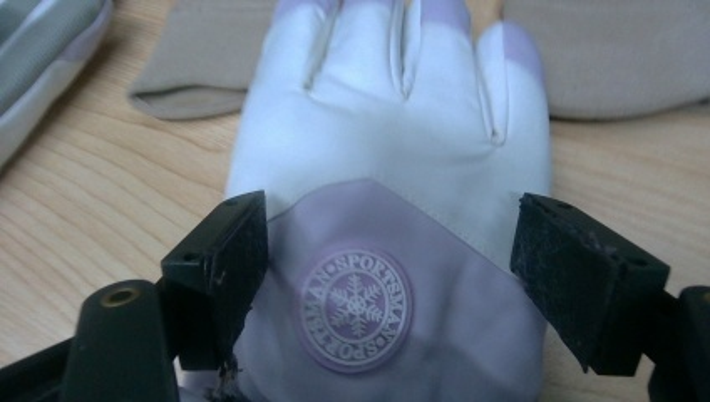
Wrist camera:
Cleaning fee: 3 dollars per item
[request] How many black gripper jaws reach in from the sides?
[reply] Two jaws
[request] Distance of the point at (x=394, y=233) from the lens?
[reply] 84 mm
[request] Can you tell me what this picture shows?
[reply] A white and lilac glove with a round Sportsman emblem lies on a wood-grain surface between two black gripper jaws, with beige fabric pieces behind it.
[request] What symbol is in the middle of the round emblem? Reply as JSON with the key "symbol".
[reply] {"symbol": "snowflake"}
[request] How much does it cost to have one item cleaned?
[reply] Cleaning one item costs 3 dollars.
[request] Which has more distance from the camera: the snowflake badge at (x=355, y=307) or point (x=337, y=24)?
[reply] point (x=337, y=24)
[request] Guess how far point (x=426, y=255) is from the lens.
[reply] 83 mm
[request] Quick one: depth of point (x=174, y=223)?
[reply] 143 mm
